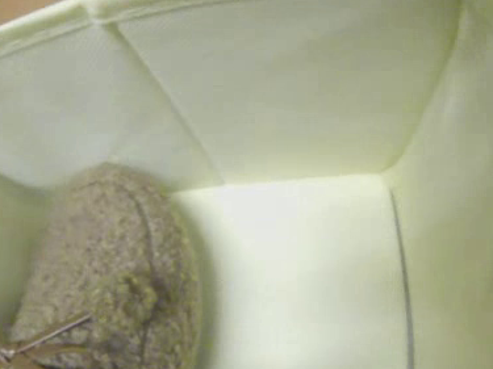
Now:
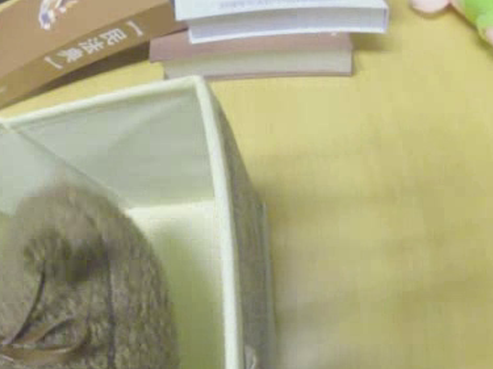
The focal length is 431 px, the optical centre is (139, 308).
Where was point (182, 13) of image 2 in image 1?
out of view
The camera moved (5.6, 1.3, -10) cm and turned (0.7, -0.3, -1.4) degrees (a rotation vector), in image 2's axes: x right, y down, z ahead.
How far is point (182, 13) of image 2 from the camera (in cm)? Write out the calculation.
Same point in image 1: out of view, so can't triangulate
Estimated depth ~ 27.1 cm
